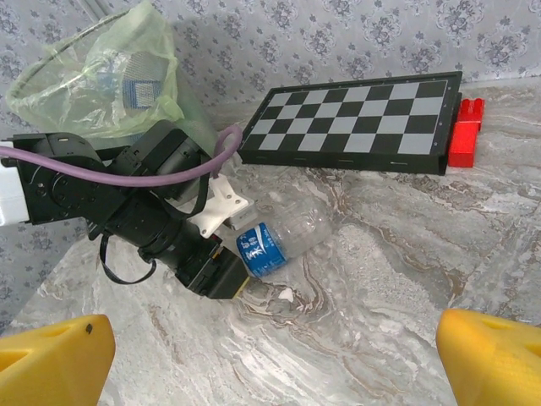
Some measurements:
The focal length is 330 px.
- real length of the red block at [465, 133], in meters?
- 0.07m
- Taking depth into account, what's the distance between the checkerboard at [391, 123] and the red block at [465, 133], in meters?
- 0.10m
